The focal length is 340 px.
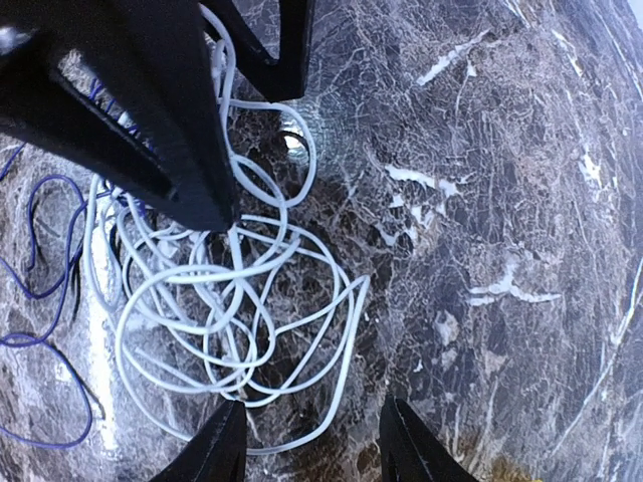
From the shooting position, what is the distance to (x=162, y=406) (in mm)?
125

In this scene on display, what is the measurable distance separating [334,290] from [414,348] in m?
0.05

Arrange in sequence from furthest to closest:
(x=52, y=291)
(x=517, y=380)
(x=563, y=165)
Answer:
(x=563, y=165), (x=517, y=380), (x=52, y=291)

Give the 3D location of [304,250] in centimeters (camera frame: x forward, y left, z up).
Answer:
(14.1, 0.3, -0.4)

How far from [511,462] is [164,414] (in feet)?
0.62

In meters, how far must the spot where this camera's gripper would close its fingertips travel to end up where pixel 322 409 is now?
0.05

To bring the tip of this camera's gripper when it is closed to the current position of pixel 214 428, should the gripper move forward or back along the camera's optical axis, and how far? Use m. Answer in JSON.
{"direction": "back", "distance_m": 0.018}

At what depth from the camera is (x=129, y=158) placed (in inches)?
2.59

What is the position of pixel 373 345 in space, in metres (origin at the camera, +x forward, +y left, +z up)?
(0.142, -0.026, -0.045)

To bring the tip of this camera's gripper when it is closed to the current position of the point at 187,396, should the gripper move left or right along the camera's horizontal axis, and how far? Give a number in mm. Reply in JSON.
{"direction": "left", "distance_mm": 52}

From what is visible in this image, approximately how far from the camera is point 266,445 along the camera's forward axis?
13.0cm

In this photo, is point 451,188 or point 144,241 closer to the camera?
point 144,241

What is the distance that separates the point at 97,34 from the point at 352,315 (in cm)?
13.2

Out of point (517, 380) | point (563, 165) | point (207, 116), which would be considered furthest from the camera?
point (563, 165)

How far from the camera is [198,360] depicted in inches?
5.11

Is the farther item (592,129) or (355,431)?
(592,129)

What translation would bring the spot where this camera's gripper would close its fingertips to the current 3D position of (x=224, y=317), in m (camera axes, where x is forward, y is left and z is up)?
(0.035, 0.034, 0.022)

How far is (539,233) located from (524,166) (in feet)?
0.13

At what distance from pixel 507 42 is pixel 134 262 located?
254 mm

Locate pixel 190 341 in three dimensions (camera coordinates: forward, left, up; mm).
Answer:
(130, 49, -41)

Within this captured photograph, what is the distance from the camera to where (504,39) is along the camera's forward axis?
179mm

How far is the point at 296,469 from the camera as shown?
0.13 metres

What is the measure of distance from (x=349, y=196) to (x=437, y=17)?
0.13 meters

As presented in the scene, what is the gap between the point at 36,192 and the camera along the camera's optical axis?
12.3cm

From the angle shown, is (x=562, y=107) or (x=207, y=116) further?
(x=562, y=107)

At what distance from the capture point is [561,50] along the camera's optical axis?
19.1 cm

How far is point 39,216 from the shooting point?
0.403 feet
